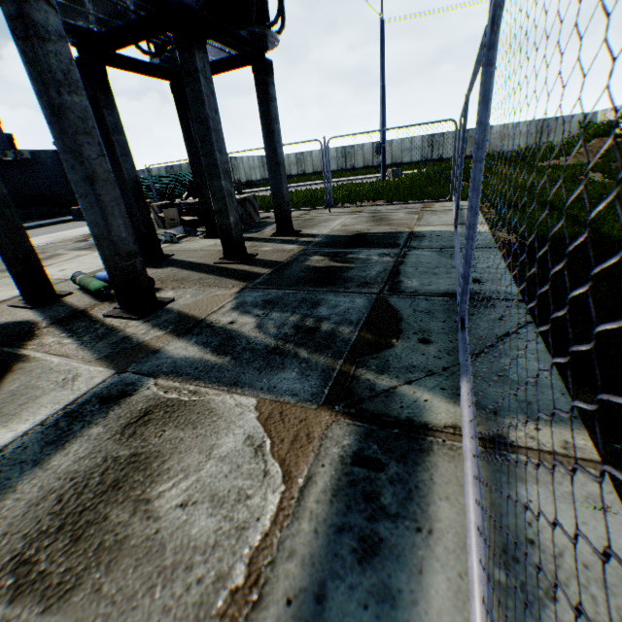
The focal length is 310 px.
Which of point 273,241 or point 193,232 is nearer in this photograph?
point 273,241

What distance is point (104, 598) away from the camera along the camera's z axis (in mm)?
1231

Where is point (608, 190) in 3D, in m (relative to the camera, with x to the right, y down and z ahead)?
(7.27, -2.95, 7.59)

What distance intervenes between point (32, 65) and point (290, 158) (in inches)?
1826

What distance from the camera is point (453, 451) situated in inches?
65.5

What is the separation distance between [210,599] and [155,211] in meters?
12.1

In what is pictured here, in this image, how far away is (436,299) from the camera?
338 centimetres

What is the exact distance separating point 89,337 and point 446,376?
3.64 metres

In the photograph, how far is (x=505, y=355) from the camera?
2.37 meters

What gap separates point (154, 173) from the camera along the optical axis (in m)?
39.8

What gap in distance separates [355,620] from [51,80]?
451 cm

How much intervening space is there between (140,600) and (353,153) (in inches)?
1828

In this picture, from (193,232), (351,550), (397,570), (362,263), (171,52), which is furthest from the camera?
(193,232)

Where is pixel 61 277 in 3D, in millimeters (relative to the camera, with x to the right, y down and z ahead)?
(-4916, -661, 6133)

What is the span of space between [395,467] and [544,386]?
1.21 m

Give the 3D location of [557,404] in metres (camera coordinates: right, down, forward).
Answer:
(1.49, 0.57, 1.88)

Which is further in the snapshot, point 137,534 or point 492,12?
point 492,12

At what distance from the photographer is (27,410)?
2.38 meters

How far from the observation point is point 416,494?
1476mm

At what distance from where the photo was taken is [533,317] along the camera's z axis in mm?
3045

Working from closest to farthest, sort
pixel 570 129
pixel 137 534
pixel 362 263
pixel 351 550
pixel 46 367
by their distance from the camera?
1. pixel 351 550
2. pixel 137 534
3. pixel 46 367
4. pixel 362 263
5. pixel 570 129

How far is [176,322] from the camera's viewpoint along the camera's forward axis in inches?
141
